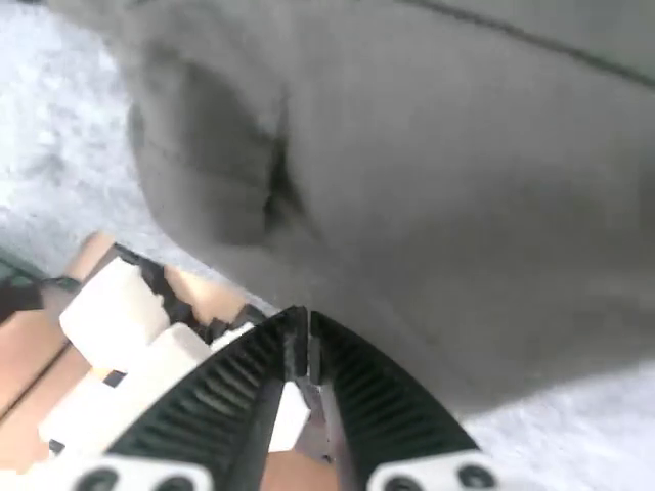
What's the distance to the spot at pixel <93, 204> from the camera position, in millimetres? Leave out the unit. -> 156
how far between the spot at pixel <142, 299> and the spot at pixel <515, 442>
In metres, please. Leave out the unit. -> 0.140
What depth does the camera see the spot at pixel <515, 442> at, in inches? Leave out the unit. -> 6.0
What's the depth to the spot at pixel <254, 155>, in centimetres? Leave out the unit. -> 10.8
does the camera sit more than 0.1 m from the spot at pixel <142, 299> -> Yes
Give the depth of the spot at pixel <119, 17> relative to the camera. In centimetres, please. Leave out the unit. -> 10.0
